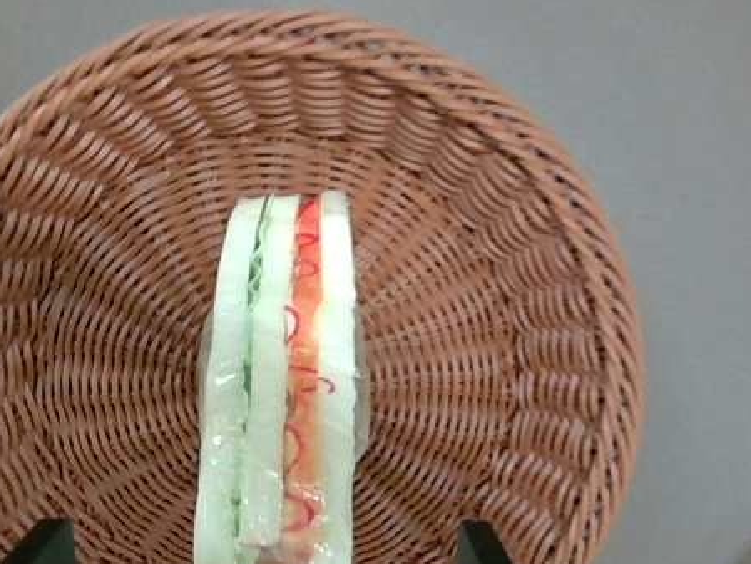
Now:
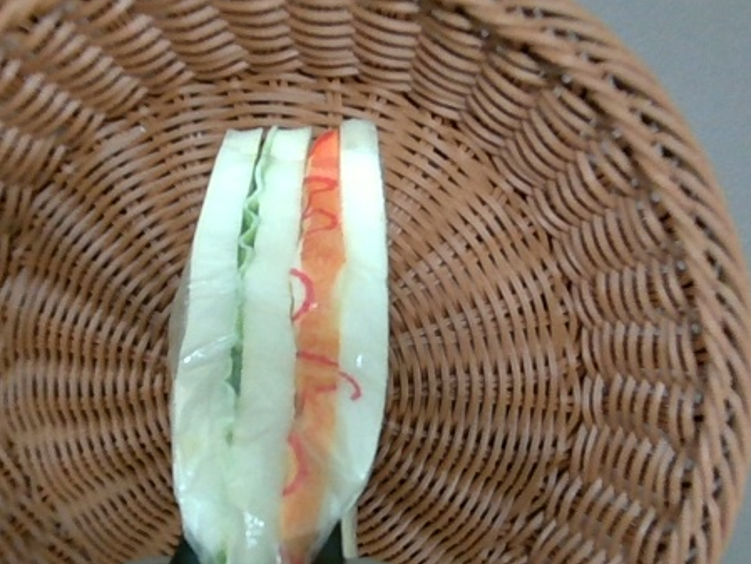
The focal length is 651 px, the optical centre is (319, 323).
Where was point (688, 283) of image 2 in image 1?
[591, 299]
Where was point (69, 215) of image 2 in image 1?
[104, 242]
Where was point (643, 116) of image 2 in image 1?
[556, 176]
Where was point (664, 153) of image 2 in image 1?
[572, 203]
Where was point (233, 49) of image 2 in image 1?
[244, 113]
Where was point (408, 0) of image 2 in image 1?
[385, 86]
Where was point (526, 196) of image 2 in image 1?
[473, 231]
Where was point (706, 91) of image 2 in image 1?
[609, 151]
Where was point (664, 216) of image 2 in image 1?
[573, 249]
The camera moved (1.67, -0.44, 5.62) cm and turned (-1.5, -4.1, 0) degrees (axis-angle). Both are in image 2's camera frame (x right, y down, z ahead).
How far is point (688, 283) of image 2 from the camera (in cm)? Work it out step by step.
Same point in image 1: (591, 299)
Lens distortion: small
Without the rotation = (591, 299) rotated by (1.5, 4.1, 0) degrees = (648, 281)
Disparity in x = 648 - 688 = -40 px
Pixels from centre = 648 - 319 = 329 px
Depth = (focal length * move right - pixels from centre * move ahead) / disparity = (651 * 1.67 - 329 * 5.62) / (-40) = (1087.17 - 1848.98) / (-40) = -761.81 / (-40) = 19.0 cm
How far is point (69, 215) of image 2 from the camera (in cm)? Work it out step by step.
Same point in image 1: (104, 242)
Lens distortion: small
Without the rotation = (104, 242) rotated by (1.5, 4.1, 0) degrees = (154, 226)
Disparity in x = 154 - 69 = 85 px
Pixels from centre = 154 - 319 = -165 px
Depth = (focal length * move right - pixels from centre * move ahead) / disparity = (651 * 1.67 - (-165) * 5.62) / 85 = (1087.17 - (-927.3)) / 85 = 2014.47 / 85 = 23.7 cm
